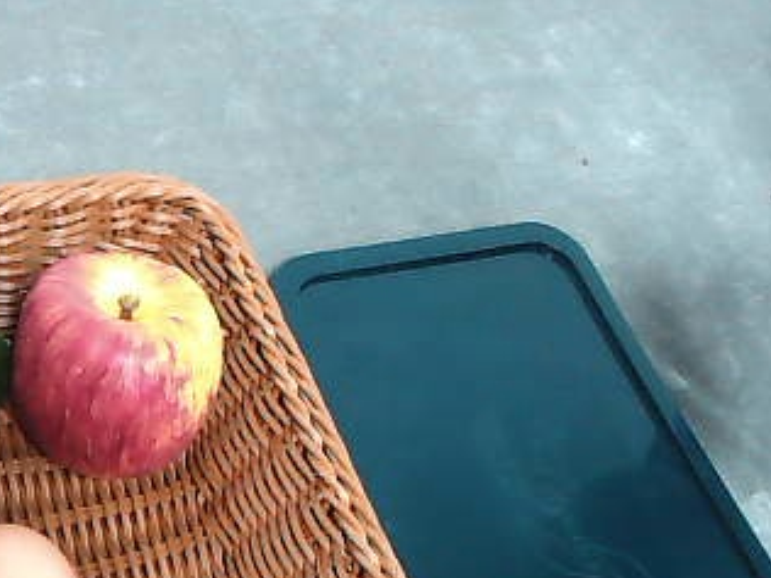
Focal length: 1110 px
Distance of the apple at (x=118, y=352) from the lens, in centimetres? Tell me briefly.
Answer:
The estimated depth of the apple at (x=118, y=352) from the camera is 34.7cm.
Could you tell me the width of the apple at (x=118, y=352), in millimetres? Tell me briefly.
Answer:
The span of the apple at (x=118, y=352) from edge to edge is 67mm.
